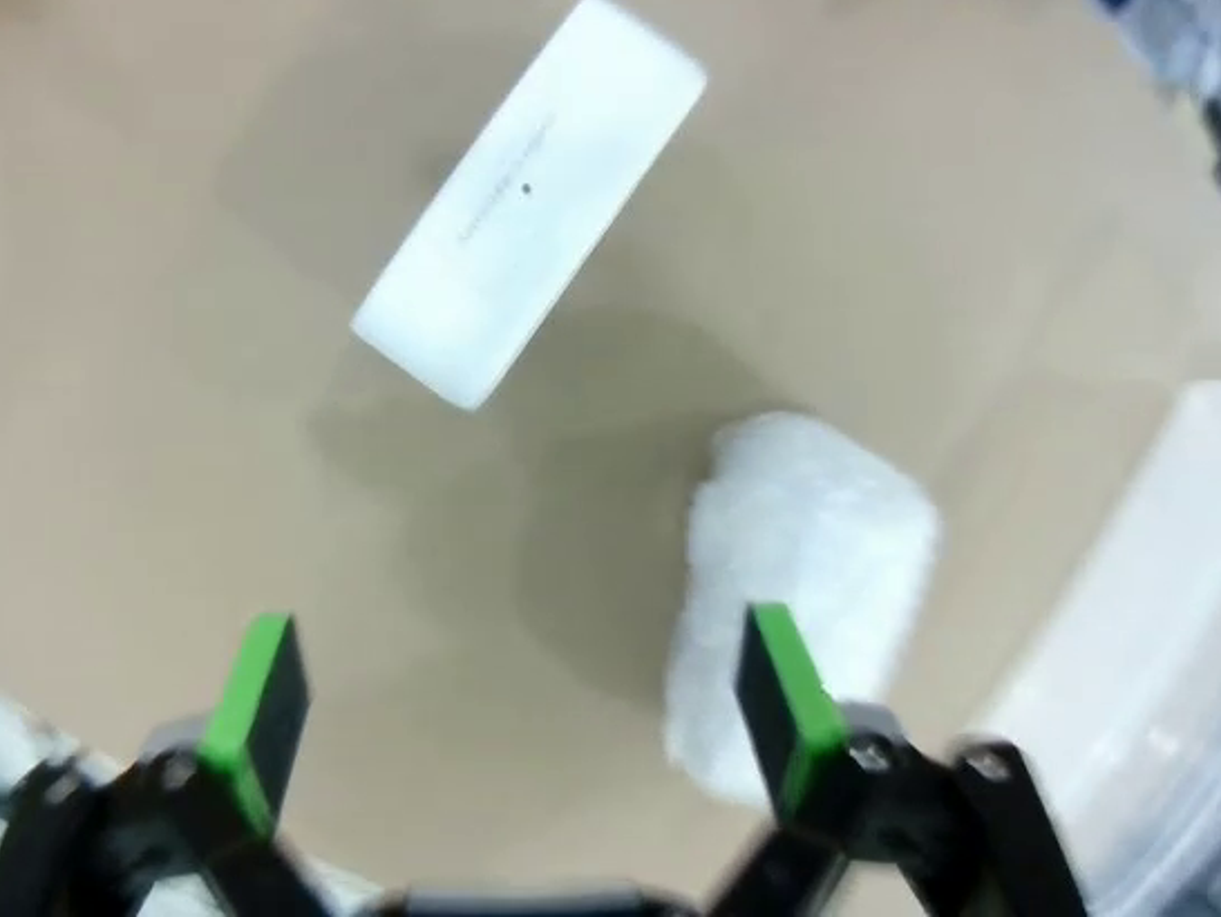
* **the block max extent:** 5.2 inches
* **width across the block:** 1.9 inches
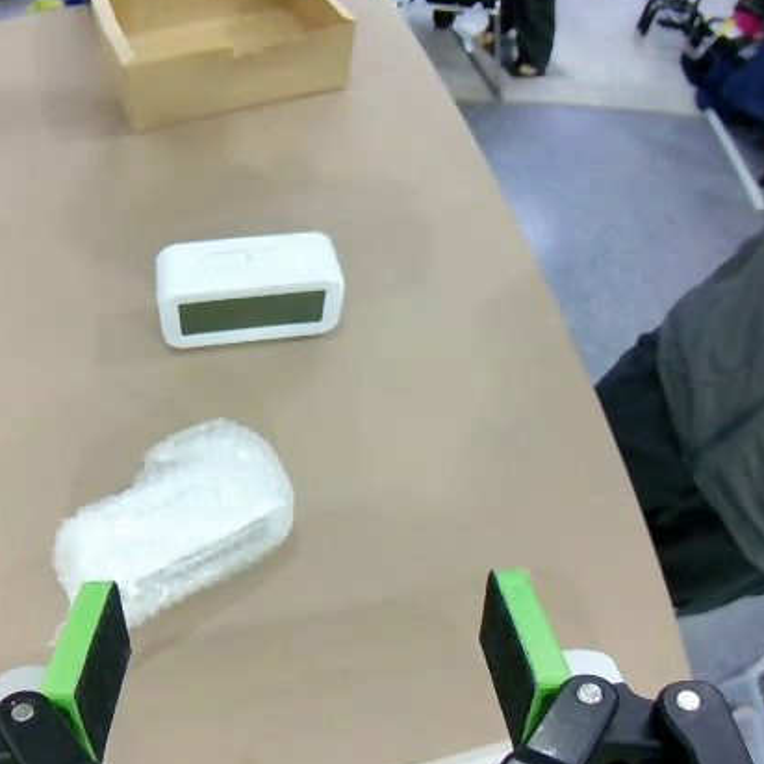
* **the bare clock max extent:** 5.3 inches
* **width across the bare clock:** 3.2 inches
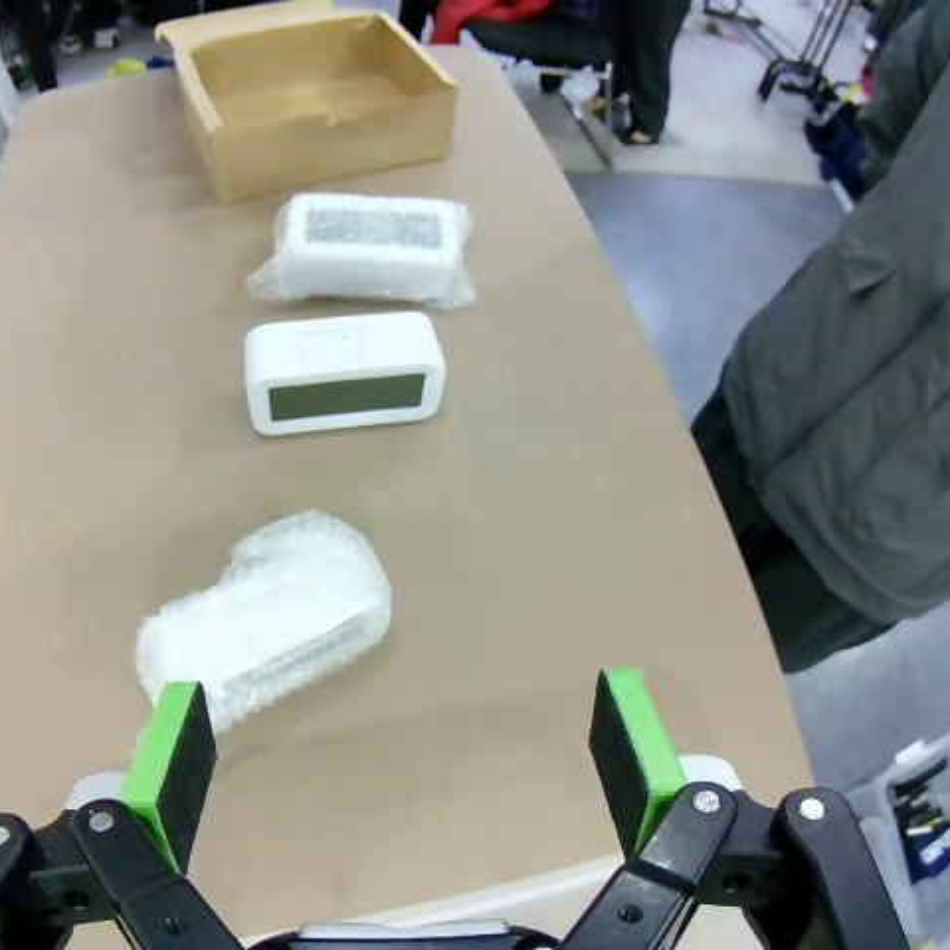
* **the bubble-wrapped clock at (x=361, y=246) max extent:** 5.9 inches
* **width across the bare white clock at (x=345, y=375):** 3.2 inches
